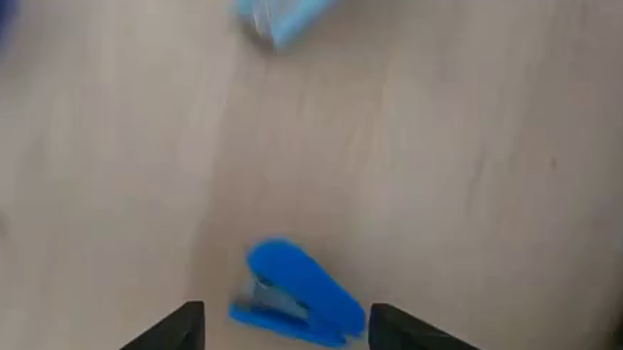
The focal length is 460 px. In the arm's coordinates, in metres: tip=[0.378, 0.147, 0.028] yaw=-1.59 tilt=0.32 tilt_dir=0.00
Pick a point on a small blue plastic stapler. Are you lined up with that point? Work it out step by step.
Small blue plastic stapler: pixel (296, 295)
Going straight down, the gripper lands at: (283, 301)
Error right in the image ≈ 0.003 m
Error up in the image ≈ 0.003 m
Image right, in the arm's axes = (cos(yaw), sin(yaw)) = (cos(-1.59), sin(-1.59)) = (-0.019, -1.000)
Image up, in the arm's axes = (-sin(yaw), cos(yaw)) = (1.000, -0.019)
Move = error right * image right + error up * image up = 0.003 * (-0.019, -1.000) + 0.003 * (1.000, -0.019) = (0.003, -0.003) m
Target = tip + move = (0.378, 0.147) + (0.003, -0.003) = (0.381, 0.144) m
Distance to move = sqrt(0.003^2 + (-0.003)^2) = 0.004 m
Lined up (within 0.02 m)? 0.004 < 0.02, so yes
